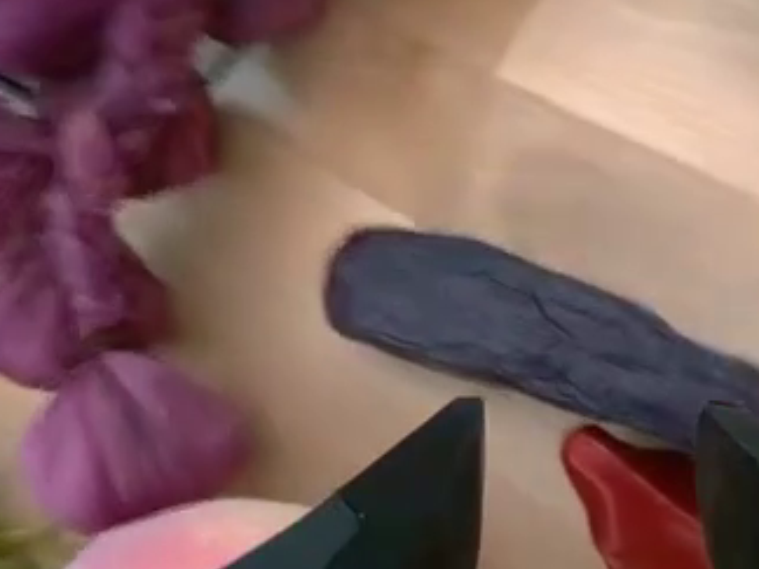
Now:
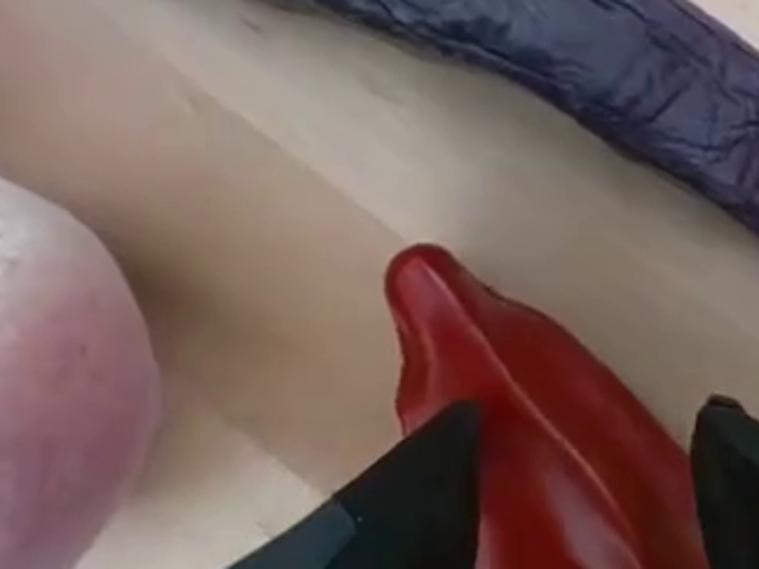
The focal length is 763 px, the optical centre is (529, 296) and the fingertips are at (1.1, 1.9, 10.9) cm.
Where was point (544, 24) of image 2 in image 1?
[673, 400]
